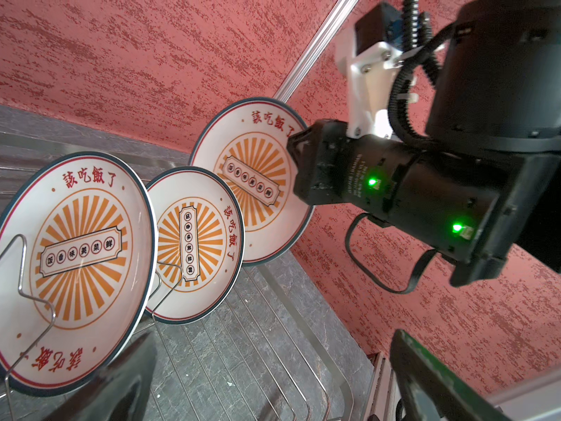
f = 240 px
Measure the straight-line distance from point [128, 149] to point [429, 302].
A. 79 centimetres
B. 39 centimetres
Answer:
A
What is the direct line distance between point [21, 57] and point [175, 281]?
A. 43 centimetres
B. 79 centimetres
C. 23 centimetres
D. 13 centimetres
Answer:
A
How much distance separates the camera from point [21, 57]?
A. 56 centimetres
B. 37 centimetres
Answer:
B
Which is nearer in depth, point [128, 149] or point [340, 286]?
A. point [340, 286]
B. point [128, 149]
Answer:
B
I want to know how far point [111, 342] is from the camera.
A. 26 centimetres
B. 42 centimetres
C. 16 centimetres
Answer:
C
